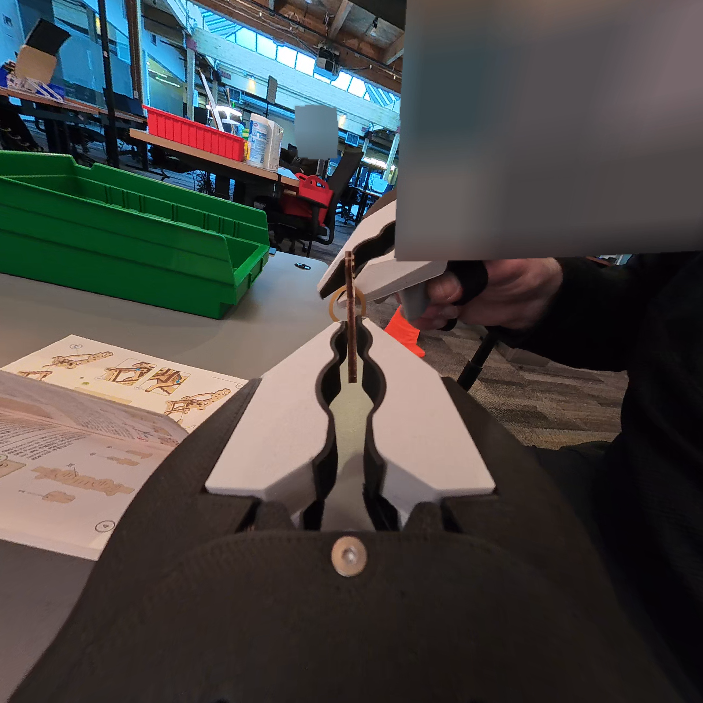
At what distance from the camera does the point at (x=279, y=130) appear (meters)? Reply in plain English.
It's 1.548 m away.
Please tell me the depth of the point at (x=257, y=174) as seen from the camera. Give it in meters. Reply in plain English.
That's 1.442 m.
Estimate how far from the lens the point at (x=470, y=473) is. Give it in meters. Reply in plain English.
Maybe 0.066 m.
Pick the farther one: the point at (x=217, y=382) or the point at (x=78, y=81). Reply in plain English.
The point at (x=78, y=81) is the farther one.
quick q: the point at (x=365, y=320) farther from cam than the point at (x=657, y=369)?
no
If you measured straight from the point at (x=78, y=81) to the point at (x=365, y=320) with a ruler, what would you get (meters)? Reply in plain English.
Best guess: 7.264 m.
